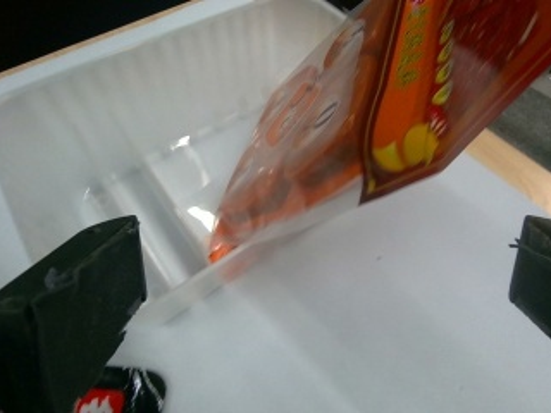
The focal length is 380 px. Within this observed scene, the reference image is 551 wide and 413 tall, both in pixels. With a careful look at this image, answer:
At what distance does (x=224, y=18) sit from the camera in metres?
0.268

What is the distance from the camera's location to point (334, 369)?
0.224m

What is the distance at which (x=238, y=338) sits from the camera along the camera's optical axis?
234 millimetres

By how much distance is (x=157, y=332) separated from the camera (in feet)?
0.777

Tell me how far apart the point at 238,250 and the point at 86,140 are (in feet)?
0.463

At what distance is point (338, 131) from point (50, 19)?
3.896ft

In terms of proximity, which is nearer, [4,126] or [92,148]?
[4,126]

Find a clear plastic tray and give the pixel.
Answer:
[57,112]

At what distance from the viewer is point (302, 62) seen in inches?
11.44

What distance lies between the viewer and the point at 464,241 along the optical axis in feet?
0.876

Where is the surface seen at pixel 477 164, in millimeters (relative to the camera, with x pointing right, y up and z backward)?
(170, 35, -304)

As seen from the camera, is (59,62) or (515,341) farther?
(59,62)

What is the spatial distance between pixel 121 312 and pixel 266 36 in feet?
0.896

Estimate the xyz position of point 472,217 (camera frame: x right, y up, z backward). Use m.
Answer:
(0.151, -0.009, -0.278)

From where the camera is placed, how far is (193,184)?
0.298 m

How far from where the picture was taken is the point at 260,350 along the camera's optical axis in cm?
23.0

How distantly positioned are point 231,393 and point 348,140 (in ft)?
0.525

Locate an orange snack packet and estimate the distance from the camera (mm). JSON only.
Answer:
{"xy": [377, 112], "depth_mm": 140}

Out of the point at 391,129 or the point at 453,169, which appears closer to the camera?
the point at 391,129
